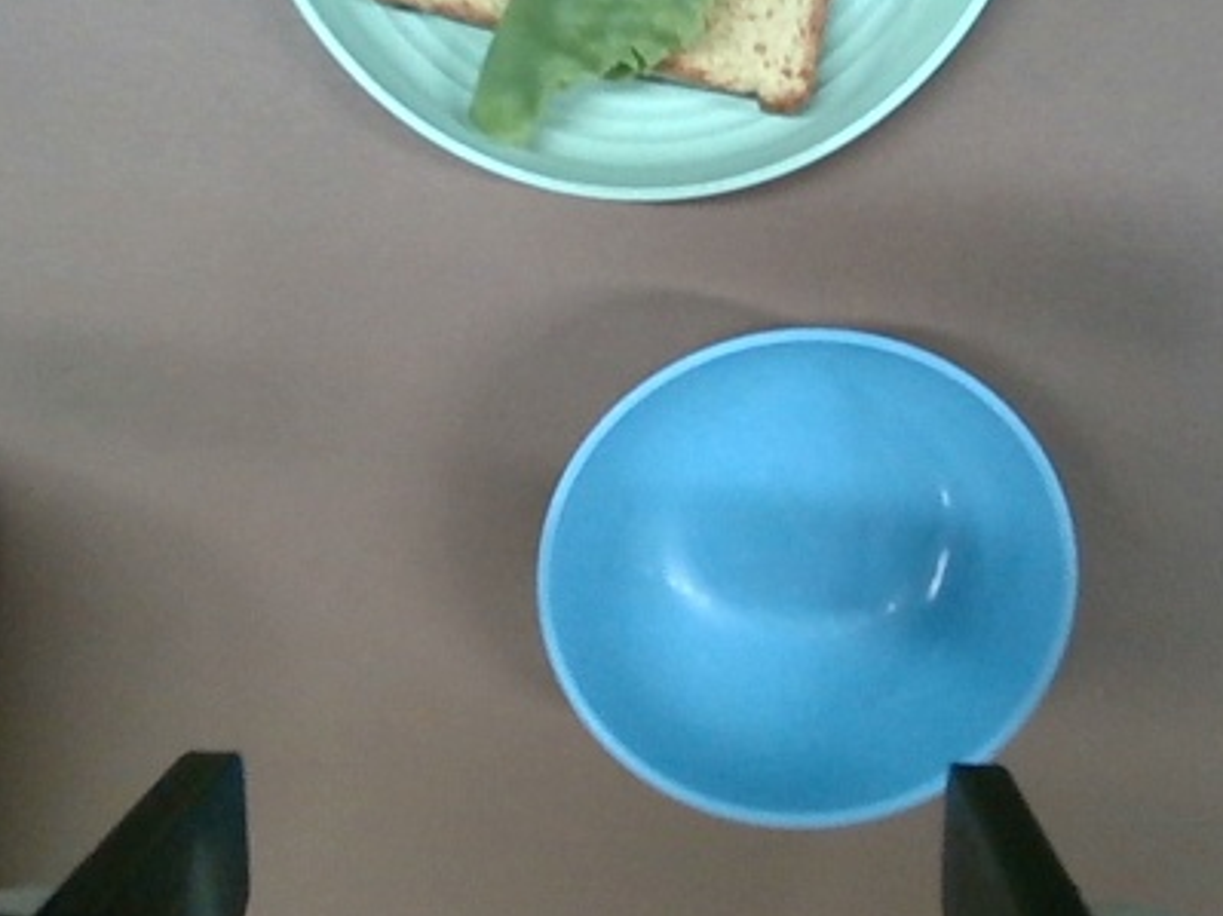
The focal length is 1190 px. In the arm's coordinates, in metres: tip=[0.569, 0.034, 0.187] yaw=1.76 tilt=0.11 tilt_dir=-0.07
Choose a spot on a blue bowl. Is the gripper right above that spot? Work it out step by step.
Blue bowl: at (807, 549)
Going straight down, the gripper lands at: (652, 480)
Gap right in the image ≈ 0.045 m
Gap up in the image ≈ -0.027 m
Image right, in the arm's axes = (cos(yaw), sin(yaw)) = (cos(1.76), sin(1.76)) = (-0.188, 0.982)
Image up, in the arm's axes = (-sin(yaw), cos(yaw)) = (-0.982, -0.188)
Move = gap right × image right + gap up × image up = 0.045 × (-0.188, 0.982) + (-0.027) × (-0.982, -0.188) = (0.018, 0.049) m
Target = tip + move = (0.569, 0.034) + (0.018, 0.049) = (0.587, 0.083) m
Distance to move = √(0.018² + 0.049²) = 0.052 m
Lined up (within 0.02 m)? 0.052 ≥ 0.02, so no
